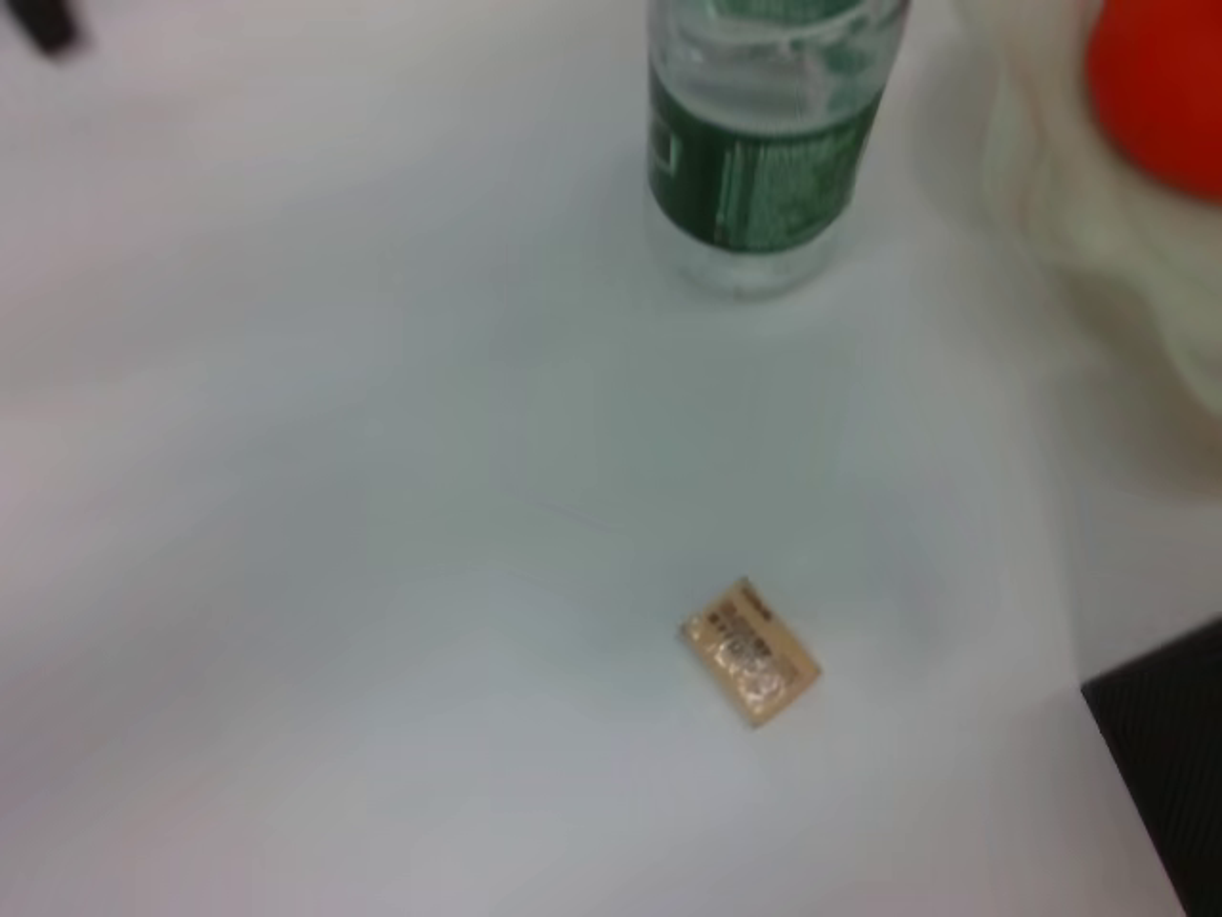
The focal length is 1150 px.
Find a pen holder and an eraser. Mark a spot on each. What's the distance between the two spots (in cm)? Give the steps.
Pen holder: pixel (1169, 767), depth ≈ 26.8 cm
Eraser: pixel (749, 652), depth ≈ 29.3 cm
Gap in the image plane ≈ 9.6 cm
Depth gap = 29.3 - 26.8 = 2.5 cm
Straight-line distance = sqrt(gap in the image plane^2 + depth gap^2) = sqrt(9.6^2 + 2.5^2) = 9.9 cm
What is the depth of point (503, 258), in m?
0.351
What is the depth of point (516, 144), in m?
0.367
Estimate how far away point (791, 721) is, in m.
0.299
